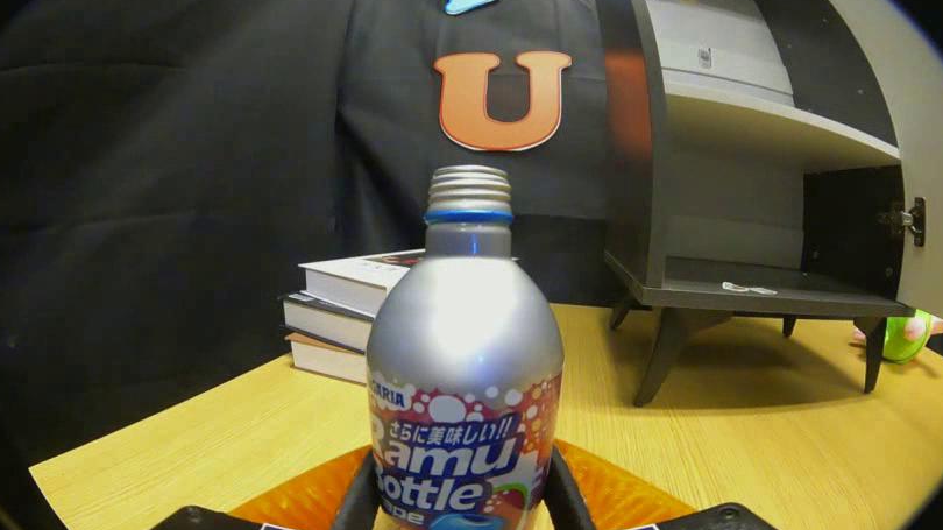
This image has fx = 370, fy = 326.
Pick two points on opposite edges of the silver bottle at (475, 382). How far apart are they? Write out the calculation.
Real size ≈ 5.4 cm
Edges: (368, 382), (561, 382)
Apparent size = 561 − 368 = 193 px
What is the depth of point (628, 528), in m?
0.073
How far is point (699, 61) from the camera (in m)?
0.433
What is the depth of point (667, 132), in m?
0.247
